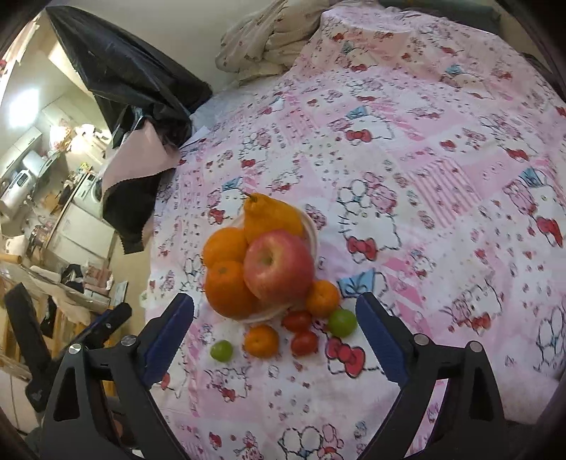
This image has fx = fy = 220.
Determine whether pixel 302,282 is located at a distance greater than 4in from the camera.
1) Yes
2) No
1) Yes
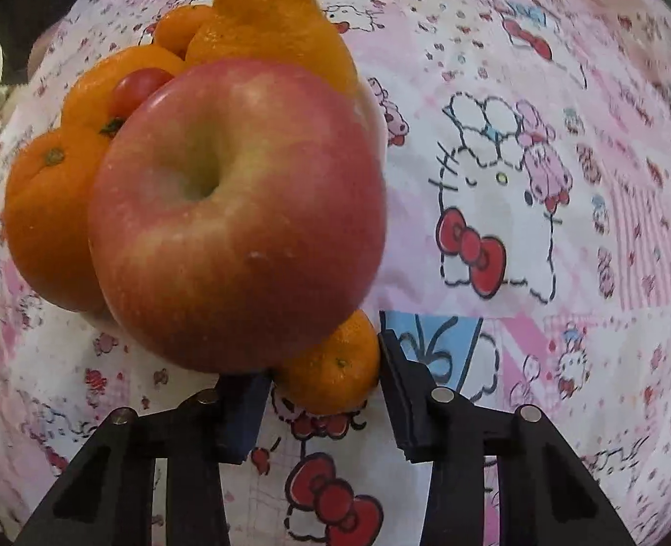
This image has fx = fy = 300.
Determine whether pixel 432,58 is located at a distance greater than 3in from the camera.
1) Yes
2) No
1) Yes
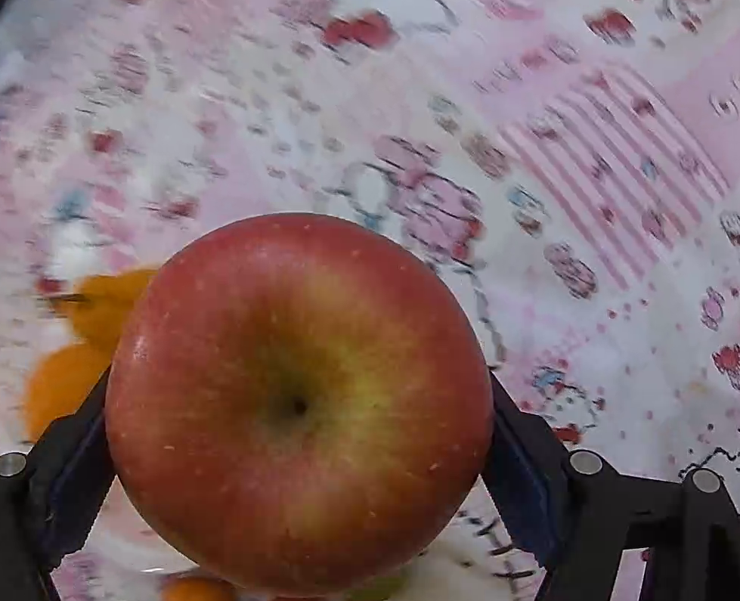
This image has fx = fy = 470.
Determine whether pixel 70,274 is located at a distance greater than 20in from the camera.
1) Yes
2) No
2) No
